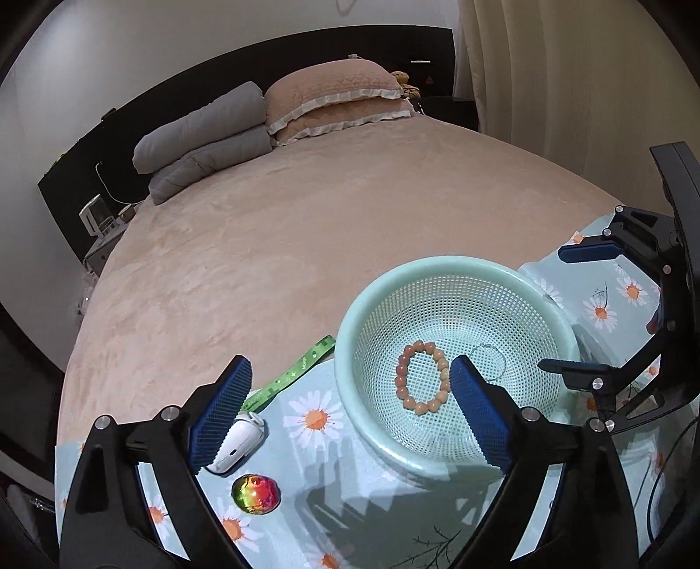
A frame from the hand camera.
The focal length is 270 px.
Is the white case at 239,442 or is the iridescent stone at 256,493 the farther one from the camera? Return JSON.
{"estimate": "white case"}

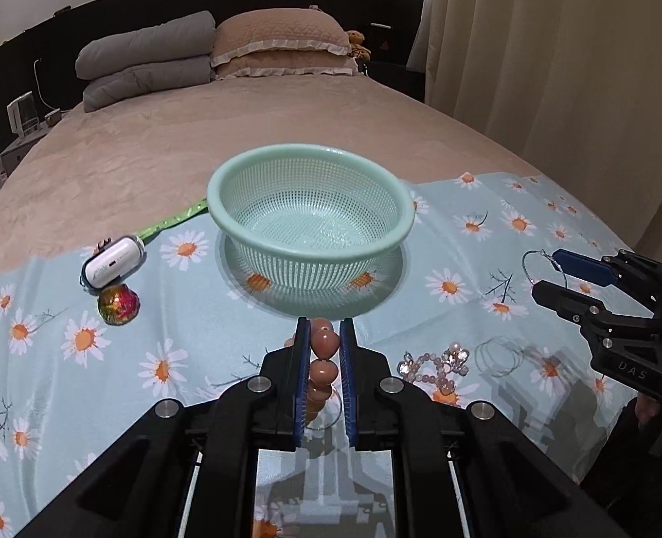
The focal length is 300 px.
Is the bed at 138,145 or is the shiny red ball at 119,304 the farther one from the camera? Return JSON.
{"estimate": "bed"}

